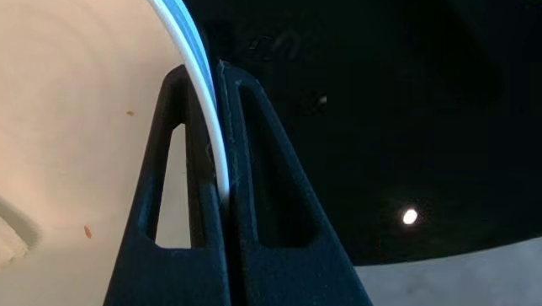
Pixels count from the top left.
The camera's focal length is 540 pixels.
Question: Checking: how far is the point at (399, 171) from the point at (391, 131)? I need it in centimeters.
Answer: ~2.5 cm

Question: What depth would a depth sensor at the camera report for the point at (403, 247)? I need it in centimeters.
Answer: ~37.2 cm

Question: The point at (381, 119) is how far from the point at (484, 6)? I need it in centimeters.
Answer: ~9.2 cm

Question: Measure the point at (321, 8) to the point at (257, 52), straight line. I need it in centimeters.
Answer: ~4.8 cm

